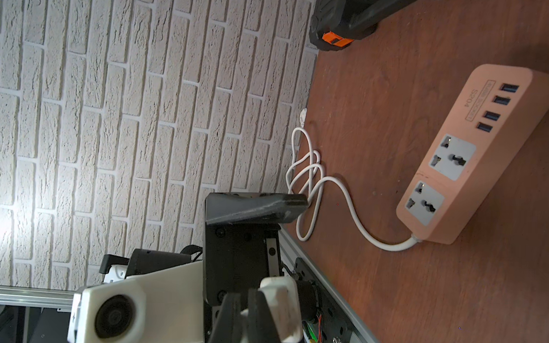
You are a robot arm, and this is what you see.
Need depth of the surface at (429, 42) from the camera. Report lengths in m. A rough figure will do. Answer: ~0.33 m
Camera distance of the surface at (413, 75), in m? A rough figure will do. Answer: ~0.35 m
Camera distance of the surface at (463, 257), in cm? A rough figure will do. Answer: ~26 cm
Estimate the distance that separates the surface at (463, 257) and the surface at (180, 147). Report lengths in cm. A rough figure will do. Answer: ~59 cm
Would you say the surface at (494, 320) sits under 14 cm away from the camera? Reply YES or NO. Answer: NO
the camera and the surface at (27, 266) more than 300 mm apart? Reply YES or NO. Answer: YES
